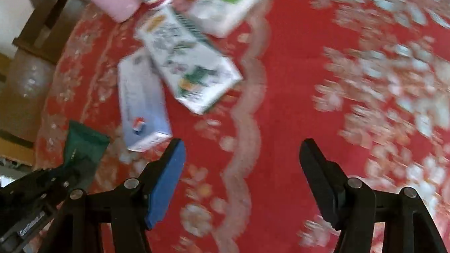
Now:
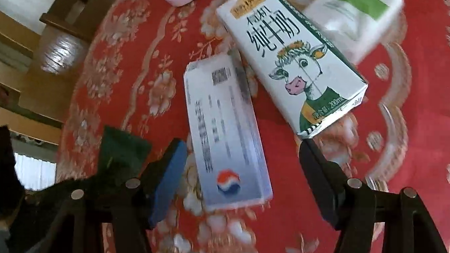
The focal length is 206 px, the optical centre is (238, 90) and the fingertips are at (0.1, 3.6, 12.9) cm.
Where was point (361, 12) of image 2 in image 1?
[225, 2]
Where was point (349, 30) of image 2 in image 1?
[214, 15]
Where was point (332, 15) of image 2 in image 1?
[205, 8]
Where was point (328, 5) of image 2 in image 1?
[203, 3]
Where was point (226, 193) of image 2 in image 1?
[138, 133]
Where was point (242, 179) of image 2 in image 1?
[147, 120]
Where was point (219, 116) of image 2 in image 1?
[135, 86]
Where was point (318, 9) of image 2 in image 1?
[197, 7]
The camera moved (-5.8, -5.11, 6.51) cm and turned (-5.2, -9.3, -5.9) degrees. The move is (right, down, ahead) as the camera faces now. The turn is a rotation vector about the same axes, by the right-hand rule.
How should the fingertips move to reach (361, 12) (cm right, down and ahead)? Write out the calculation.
In image 1: (225, 2)
Lens distortion: too large to triangulate
Depth ≈ 11.7 cm
Right of the camera ≈ 8.5 cm
Down from the camera ≈ -5.4 cm
Offset = (right, down, depth) − fingertips = (8.5, -5.4, 11.7) − (0.1, 3.6, 12.9) = (8.4, -9.0, -1.2) cm
Would the fingertips close on that exact spot? no
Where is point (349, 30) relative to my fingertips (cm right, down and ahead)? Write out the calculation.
In image 1: (214, 15)
Lens distortion: too large to triangulate
Depth ≈ 11.8 cm
Right of the camera ≈ 7.3 cm
Down from the camera ≈ -4.0 cm
Offset = (right, down, depth) − fingertips = (7.3, -4.0, 11.8) − (0.1, 3.6, 12.9) = (7.2, -7.6, -1.1) cm
Would the fingertips close on that exact spot? no
